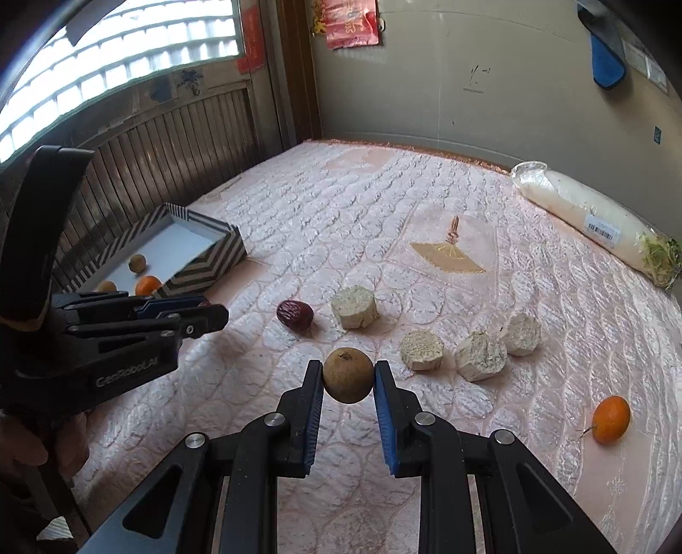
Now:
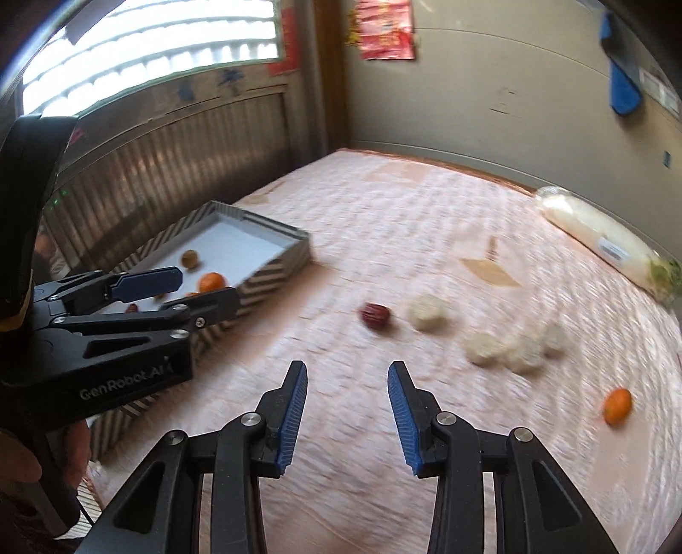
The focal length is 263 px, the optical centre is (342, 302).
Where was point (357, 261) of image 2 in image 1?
[292, 253]
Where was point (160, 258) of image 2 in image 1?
[117, 265]
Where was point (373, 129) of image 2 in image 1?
[343, 119]
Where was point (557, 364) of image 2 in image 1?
[531, 368]
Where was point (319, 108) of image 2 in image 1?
[286, 102]
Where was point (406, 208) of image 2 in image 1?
[359, 194]
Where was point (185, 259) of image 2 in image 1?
[132, 264]
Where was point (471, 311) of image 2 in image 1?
[417, 305]
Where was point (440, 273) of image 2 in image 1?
[384, 261]
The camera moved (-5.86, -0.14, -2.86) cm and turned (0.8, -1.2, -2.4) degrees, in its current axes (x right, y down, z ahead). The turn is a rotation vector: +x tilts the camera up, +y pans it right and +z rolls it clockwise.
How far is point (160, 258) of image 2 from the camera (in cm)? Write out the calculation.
Same point in image 1: (117, 265)
Lens distortion: too large to triangulate
Depth: about 32.3 cm
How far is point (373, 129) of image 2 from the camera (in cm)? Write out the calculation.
Same point in image 1: (343, 119)
Lens distortion: too large to triangulate
Depth: about 69.5 cm
